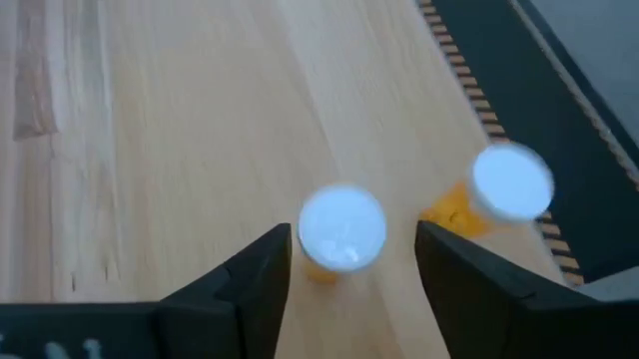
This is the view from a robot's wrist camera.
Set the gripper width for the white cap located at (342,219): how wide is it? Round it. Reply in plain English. Maybe 1 inch.
